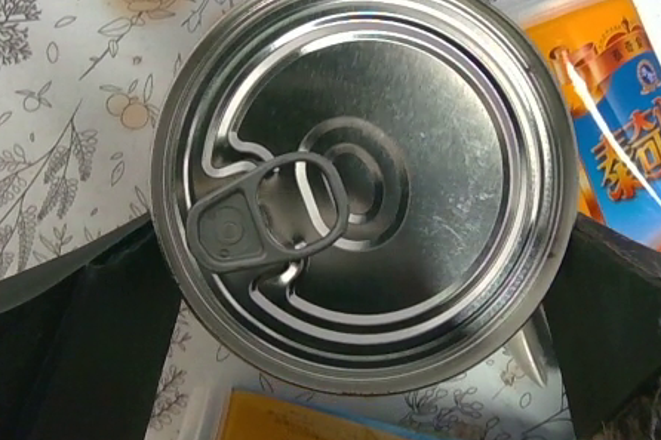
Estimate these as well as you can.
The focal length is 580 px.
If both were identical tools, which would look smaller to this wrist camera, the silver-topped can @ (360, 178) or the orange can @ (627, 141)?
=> the orange can
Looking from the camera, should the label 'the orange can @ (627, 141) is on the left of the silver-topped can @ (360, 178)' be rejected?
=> yes
